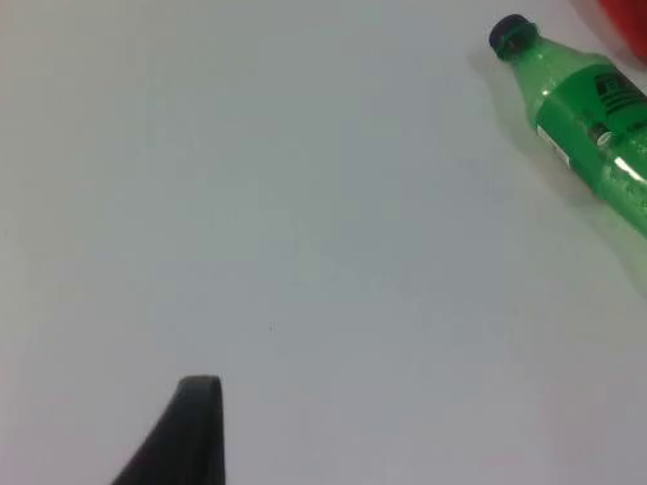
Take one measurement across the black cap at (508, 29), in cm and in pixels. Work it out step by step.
Physical span ≈ 2.6 cm
Opposite edges: (503, 18), (519, 50)
Apparent span = √((519 - 503)² + (50 - 18)²) = 36 px
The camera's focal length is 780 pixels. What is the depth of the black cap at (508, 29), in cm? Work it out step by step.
Depth = focal length · physical span / apparent span = 780 · 2.6 / 36 = 56.3 cm
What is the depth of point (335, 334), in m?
0.454
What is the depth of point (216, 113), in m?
0.583
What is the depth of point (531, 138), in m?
0.532
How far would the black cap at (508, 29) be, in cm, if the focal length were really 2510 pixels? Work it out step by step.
Depth = focal length · physical span / apparent span = 2510 · 2.6 / 36 = 181.3 cm
